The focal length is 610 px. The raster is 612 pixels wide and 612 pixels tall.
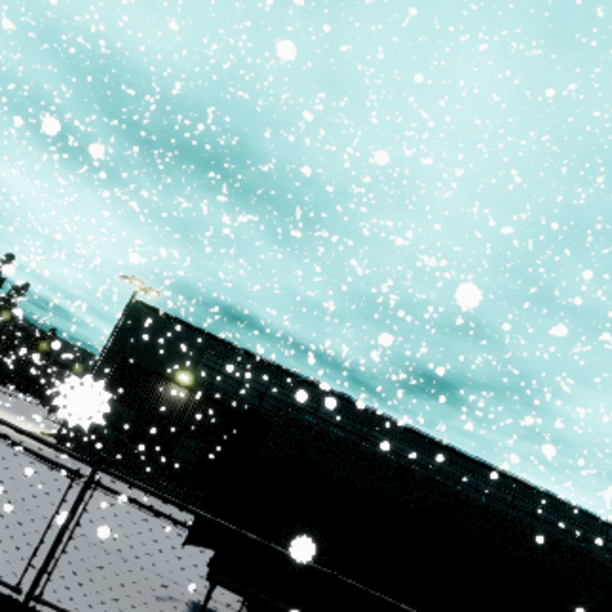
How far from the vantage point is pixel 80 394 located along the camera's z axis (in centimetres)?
186

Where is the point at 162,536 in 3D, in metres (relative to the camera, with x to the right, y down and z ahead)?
(-4.51, 7.34, 18.41)

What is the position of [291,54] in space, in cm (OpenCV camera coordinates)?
(-10, -162, 414)

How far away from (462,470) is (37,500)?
2062 cm

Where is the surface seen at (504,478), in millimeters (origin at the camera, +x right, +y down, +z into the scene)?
(9660, 8577, 29313)

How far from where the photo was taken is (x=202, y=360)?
28981 mm

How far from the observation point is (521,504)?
29.2 metres

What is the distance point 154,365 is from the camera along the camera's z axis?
28.5m

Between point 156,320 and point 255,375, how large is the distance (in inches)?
215

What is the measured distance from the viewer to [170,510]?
963 inches

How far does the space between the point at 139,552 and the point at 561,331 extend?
11.7 meters

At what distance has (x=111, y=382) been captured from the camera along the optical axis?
2807 cm

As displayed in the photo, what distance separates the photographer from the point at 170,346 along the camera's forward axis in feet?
94.8

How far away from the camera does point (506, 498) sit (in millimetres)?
29198

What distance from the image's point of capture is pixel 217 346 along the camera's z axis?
29.2 meters
